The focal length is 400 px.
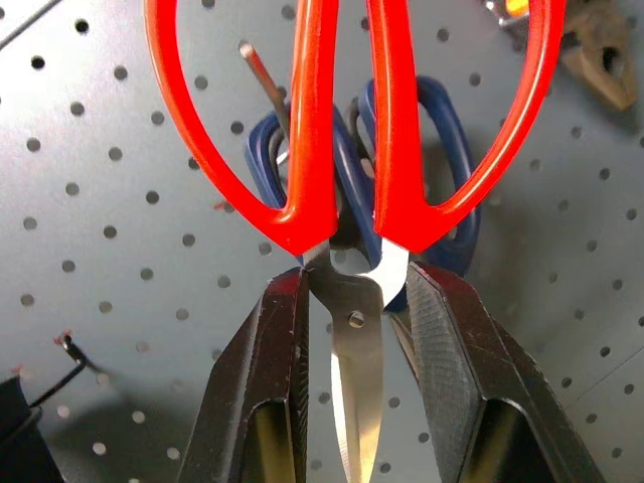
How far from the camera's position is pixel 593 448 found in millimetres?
231

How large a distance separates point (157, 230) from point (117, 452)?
0.390ft

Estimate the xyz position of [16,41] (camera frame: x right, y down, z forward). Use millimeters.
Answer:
(-137, -91, 179)

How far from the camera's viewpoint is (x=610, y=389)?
22.7 cm

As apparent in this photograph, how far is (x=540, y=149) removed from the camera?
0.202m

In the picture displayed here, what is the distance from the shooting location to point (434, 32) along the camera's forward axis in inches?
7.31

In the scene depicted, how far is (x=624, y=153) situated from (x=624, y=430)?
161mm

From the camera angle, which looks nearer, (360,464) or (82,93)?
(360,464)

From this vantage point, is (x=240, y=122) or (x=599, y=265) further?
(x=599, y=265)

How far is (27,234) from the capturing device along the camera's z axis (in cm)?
19.1

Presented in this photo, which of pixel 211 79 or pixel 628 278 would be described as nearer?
pixel 211 79

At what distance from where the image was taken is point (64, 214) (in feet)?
0.627

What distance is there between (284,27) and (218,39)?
3.0cm

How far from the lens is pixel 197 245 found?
7.68 inches

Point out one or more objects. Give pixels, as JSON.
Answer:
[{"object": "blue scissors", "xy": [443, 162]}]

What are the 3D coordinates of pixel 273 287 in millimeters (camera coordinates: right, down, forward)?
(-10, 9, 84)

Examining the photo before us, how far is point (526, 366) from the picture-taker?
6.6 cm

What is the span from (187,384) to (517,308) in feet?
0.590
